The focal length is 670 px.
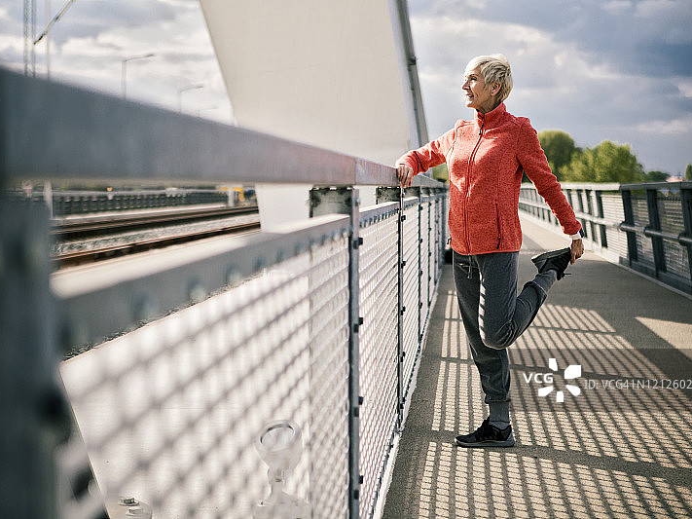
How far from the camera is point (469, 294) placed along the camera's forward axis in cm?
345

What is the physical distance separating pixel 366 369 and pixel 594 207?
43.3 feet

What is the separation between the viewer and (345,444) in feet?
6.26

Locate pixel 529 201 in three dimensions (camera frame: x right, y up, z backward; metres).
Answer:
(9.16, 2.91, -33.46)

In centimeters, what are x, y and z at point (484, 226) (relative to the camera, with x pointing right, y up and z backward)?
(66, 16, -319)

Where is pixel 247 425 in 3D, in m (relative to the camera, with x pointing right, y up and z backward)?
(-0.14, -0.24, -0.96)

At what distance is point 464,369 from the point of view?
492 centimetres

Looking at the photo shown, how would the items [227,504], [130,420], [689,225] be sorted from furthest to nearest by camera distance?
[689,225] > [227,504] > [130,420]

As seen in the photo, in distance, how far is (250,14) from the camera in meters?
13.7

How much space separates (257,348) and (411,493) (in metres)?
2.15

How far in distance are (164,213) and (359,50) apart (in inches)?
1010

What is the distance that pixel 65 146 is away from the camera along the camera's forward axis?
492mm

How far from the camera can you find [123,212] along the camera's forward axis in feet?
118

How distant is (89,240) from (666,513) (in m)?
19.9

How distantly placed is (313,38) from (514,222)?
1173 centimetres

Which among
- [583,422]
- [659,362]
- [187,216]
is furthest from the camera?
[187,216]

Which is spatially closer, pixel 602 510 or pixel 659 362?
pixel 602 510

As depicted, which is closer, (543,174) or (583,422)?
(543,174)

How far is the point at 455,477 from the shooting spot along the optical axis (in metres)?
3.09

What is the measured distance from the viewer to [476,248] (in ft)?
10.6

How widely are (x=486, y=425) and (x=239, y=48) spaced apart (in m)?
12.4

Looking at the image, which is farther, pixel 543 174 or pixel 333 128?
pixel 333 128

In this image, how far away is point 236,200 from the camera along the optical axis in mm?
57207
